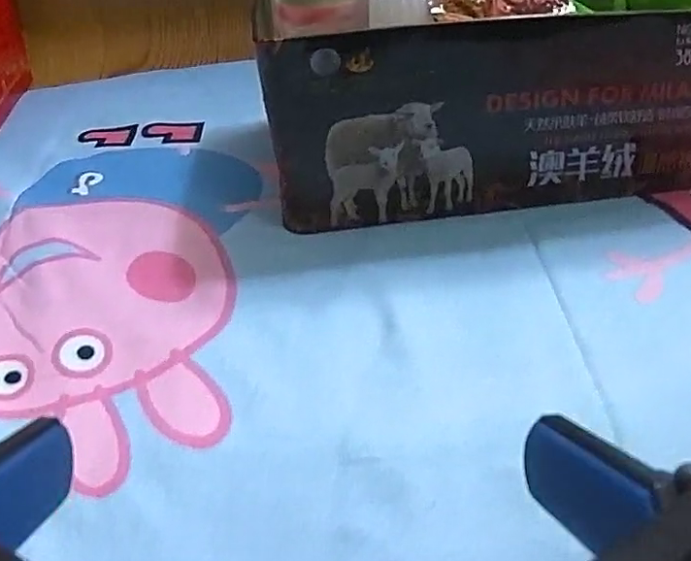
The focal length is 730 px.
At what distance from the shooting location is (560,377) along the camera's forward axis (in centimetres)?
22.1

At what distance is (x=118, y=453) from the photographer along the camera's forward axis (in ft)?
0.689

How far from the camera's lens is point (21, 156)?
38.4 cm

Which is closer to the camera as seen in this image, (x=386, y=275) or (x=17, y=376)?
(x=17, y=376)

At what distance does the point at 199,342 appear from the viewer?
24.7 cm

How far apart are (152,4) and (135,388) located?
14.13 inches

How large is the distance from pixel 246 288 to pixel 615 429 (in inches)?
5.57

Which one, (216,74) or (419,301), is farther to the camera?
(216,74)

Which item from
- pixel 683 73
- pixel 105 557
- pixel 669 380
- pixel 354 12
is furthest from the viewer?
pixel 354 12

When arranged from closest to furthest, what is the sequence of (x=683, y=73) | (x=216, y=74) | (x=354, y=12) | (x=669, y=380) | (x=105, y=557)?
(x=105, y=557), (x=669, y=380), (x=683, y=73), (x=354, y=12), (x=216, y=74)

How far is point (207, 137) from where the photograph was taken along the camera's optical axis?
14.78 inches

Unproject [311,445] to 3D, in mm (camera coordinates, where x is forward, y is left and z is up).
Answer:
(209, 10, -49)

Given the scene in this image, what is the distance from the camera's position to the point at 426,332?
24.3 cm

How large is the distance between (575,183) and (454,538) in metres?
0.168

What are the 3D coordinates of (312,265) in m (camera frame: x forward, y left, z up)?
(0.277, 0.012, 0.006)

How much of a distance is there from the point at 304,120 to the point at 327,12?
0.114 meters

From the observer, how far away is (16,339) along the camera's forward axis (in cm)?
25.5

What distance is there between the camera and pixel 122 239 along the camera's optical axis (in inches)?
11.89

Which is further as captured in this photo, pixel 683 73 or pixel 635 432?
pixel 683 73

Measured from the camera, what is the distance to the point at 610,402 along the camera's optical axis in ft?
0.690

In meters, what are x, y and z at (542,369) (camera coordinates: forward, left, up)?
(0.225, -0.063, -0.028)

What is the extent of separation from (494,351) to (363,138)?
0.314 feet

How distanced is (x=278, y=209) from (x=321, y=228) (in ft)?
0.095
